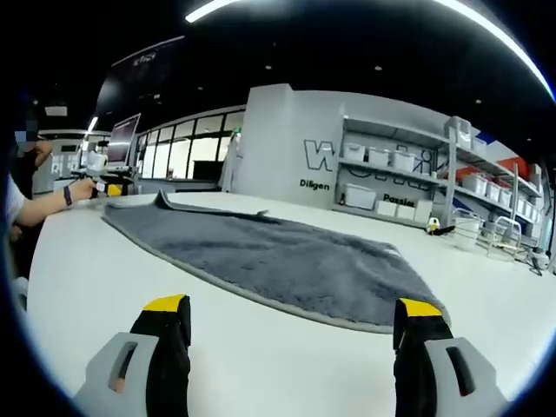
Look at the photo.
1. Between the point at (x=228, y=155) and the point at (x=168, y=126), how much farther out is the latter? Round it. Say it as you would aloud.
One hundred seventy centimetres.
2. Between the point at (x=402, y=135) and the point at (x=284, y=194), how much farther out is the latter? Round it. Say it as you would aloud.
Ninety-nine centimetres.
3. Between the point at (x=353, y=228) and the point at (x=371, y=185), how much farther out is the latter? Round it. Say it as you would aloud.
One hundred eighty-three centimetres.
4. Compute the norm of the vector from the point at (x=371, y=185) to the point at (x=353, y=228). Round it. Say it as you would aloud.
Two hundred thirteen centimetres.
